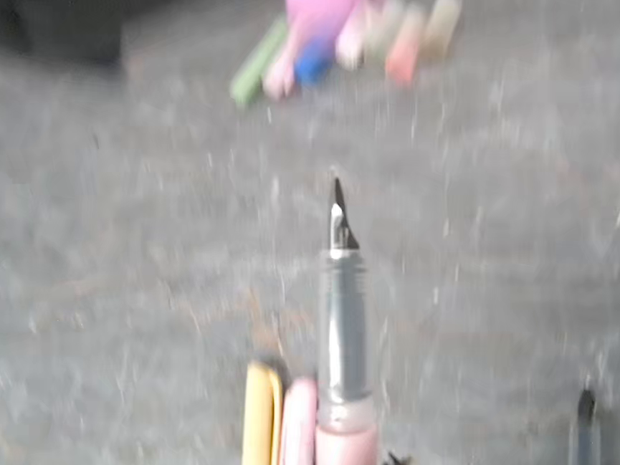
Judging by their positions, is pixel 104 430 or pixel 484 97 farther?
pixel 104 430

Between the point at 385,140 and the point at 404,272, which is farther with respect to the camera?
the point at 385,140

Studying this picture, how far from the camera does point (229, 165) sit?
1.021ft

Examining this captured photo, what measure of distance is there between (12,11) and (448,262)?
189 mm

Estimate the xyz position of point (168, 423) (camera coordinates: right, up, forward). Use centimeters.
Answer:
(-7.3, -9.4, 26.0)

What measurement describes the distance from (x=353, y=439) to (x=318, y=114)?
23.0 centimetres

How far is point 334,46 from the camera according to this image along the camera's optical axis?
11.68 inches

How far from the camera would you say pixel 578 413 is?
17.9 centimetres

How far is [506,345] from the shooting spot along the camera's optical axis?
19.9cm

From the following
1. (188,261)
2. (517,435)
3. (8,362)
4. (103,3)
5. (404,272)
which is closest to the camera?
(103,3)

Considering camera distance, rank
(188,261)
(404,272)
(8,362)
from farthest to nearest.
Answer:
(8,362) > (188,261) > (404,272)

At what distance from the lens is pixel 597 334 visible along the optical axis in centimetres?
18.6

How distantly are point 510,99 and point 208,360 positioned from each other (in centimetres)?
20.1

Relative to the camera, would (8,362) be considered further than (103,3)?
Yes

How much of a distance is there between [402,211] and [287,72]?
11.9 centimetres

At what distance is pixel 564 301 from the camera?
19.6cm

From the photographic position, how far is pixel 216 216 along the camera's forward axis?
11.77 inches

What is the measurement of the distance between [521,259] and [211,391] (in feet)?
0.542

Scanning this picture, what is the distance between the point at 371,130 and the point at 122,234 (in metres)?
0.177

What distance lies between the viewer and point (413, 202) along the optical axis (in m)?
0.244

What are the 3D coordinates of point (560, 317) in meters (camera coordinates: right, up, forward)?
(0.104, -0.033, 0.194)

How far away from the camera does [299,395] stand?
0.740 ft

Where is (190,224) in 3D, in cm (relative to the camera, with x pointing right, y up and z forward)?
(-7.2, 0.4, 30.7)
